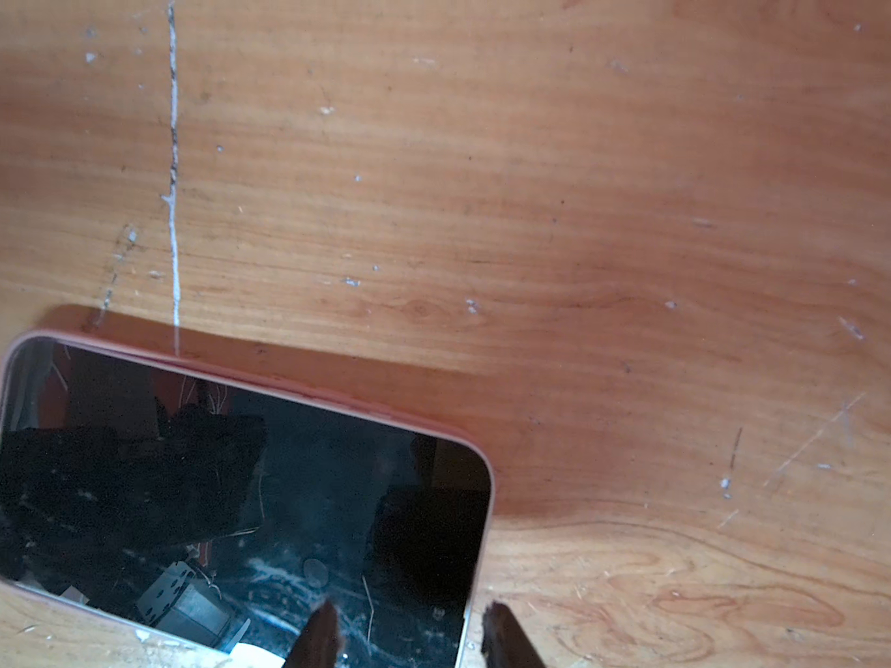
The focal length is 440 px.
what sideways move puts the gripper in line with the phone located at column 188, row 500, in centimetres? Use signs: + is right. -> -6.7
